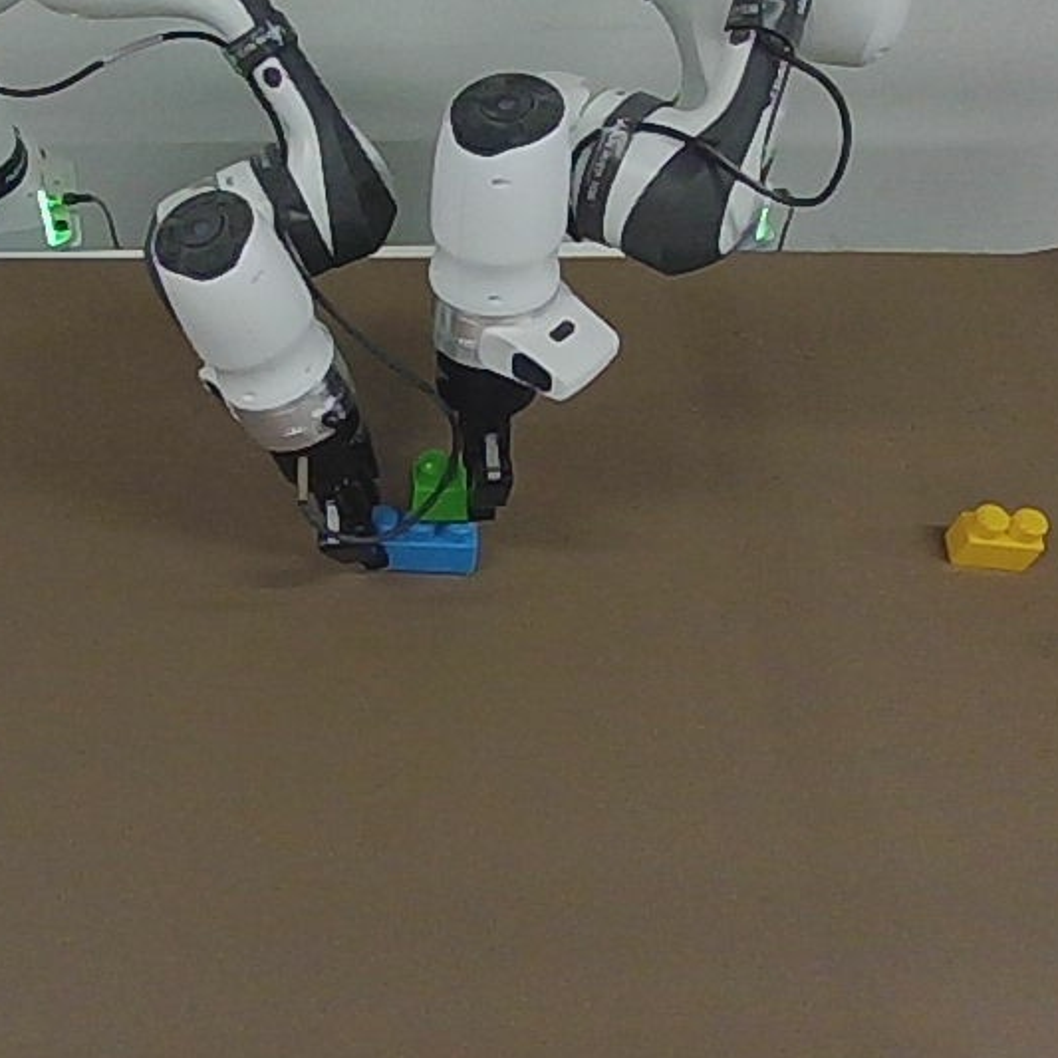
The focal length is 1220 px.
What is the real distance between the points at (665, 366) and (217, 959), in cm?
67.5
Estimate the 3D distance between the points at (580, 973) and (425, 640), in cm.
27.7
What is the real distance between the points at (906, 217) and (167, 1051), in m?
1.89
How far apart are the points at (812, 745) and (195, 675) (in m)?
0.48
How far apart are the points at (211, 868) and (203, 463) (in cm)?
36.4
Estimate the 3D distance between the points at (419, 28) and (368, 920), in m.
1.33
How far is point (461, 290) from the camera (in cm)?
79.3
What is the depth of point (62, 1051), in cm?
80.6
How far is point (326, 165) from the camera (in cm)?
84.0
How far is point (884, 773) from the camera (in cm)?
92.3
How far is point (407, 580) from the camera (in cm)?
102.0
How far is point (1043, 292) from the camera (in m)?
1.22
